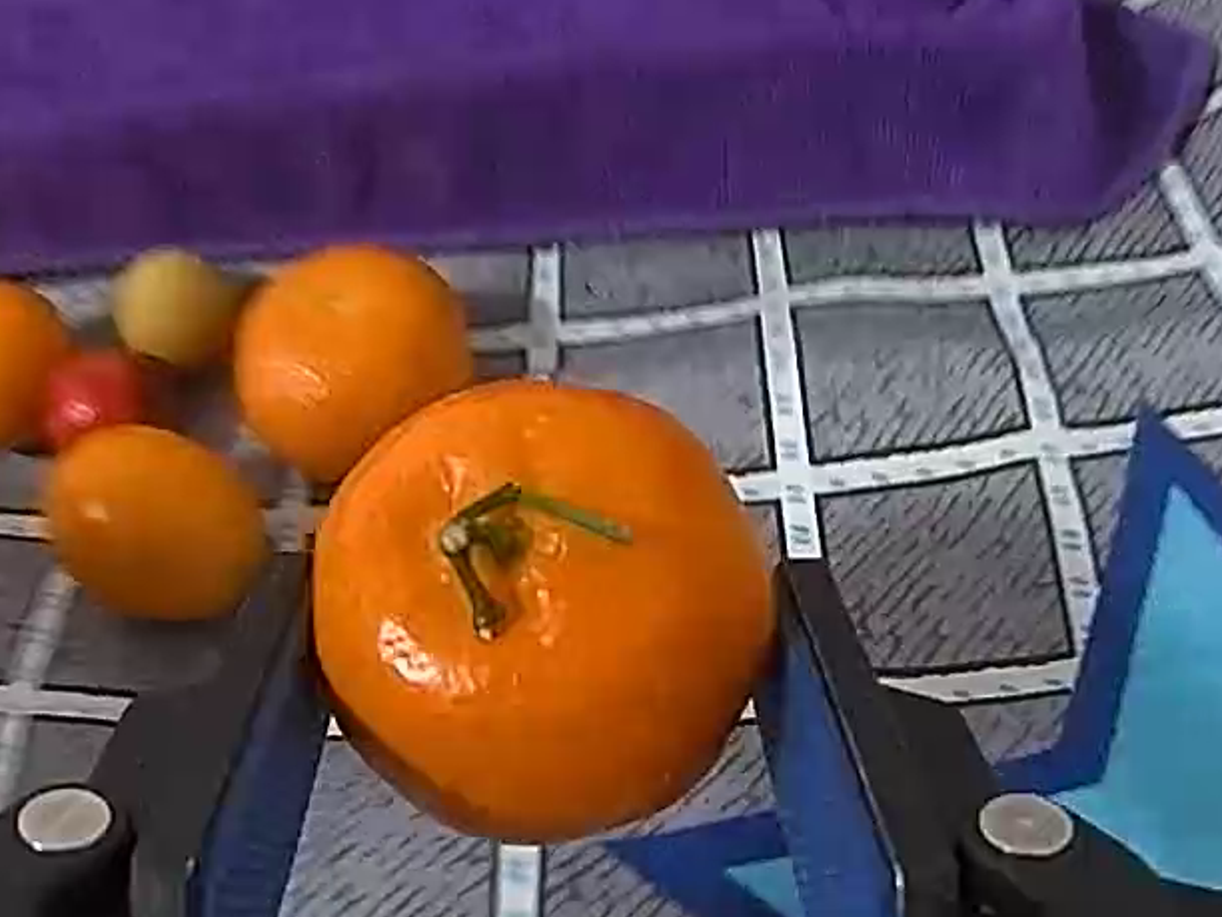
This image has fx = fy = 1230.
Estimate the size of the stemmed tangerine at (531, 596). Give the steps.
Physical span ~ 4.2 cm
Edge pixels: (419, 409), (660, 811)
Apparent span = sqrt((660 - 419)**2 + (811 - 409)**2) = 469 px
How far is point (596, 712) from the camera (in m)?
0.09
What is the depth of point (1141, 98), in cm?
23.3
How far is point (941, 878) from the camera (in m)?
0.07
